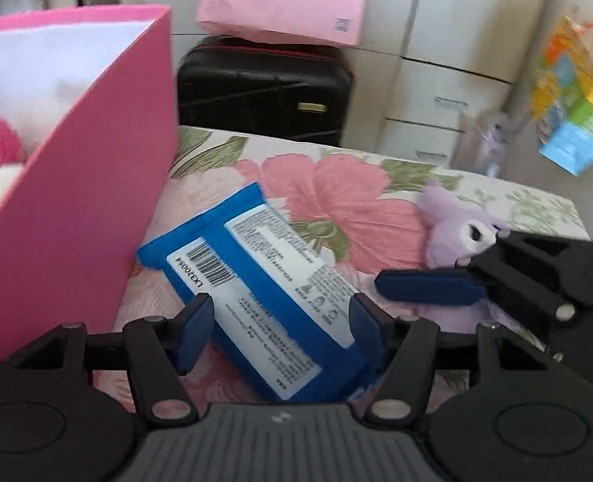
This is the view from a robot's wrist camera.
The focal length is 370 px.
Operator: Work out how far the pink box at pixel <74, 226> is from the camera's viewpoint.
[1] 8 centimetres [2] 12 centimetres
Robot: [2] 12 centimetres
Operator: Camera distance of the blue pack at pixel <270, 296>?
[1] 18 centimetres [2] 31 centimetres [3] 10 centimetres
Robot: [1] 18 centimetres
Operator: What's the camera depth reading for the point at <162, 86>?
[1] 36 centimetres [2] 20 centimetres
Robot: [2] 20 centimetres
Operator: Out of the point at <56, 282> and the point at <360, 102>, which one is the farther away?
[1] the point at <56, 282> [2] the point at <360, 102>
Robot: [2] the point at <360, 102>
Operator: Could you work out the distance between the blue pack at pixel <270, 296> and the point at <462, 55>?
[1] 91 centimetres [2] 42 centimetres
Robot: [1] 91 centimetres
Operator: Checking: how far is the pink box at pixel <74, 226> from the point at <286, 361>?
[1] 10 centimetres [2] 22 centimetres [3] 48 centimetres [4] 5 centimetres
Robot: [1] 10 centimetres
Operator: Of the point at <309, 227> and the point at <34, 308>, which sits deeper in the scene?
[1] the point at <34, 308> [2] the point at <309, 227>
Robot: [2] the point at <309, 227>
Operator: How far is it from the point at <162, 86> over to the point at <56, 282>?
[1] 49 centimetres [2] 26 centimetres [3] 14 centimetres [4] 7 centimetres
Robot: [3] 14 centimetres
